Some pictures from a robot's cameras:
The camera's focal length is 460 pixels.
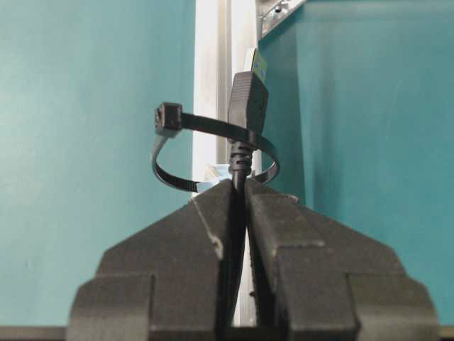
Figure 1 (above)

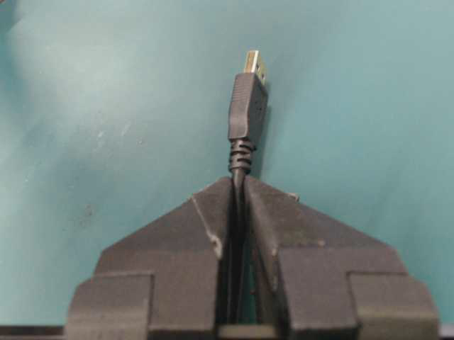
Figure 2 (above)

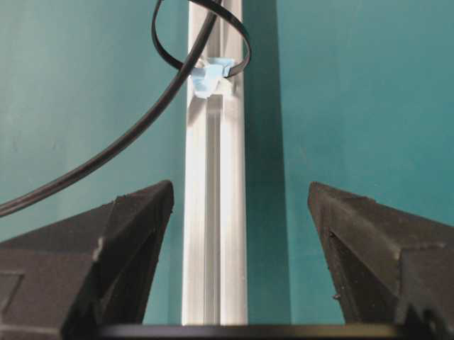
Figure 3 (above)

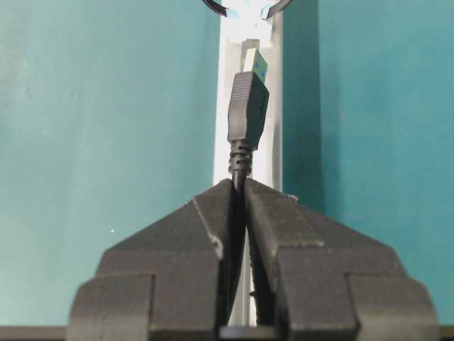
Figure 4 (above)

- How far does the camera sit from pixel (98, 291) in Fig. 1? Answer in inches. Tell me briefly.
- 2.7 in from the camera.
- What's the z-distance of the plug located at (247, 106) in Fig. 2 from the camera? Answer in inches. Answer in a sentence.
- It's 6.2 in away.
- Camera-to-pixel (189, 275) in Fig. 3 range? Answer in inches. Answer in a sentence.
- That's 8.3 in.
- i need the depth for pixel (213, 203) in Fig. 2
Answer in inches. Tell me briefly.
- About 4.5 in from the camera.
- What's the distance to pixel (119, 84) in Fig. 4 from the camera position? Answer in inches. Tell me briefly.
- About 9.5 in from the camera.
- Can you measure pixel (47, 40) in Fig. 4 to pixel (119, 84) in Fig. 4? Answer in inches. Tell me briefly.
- 2.0 in
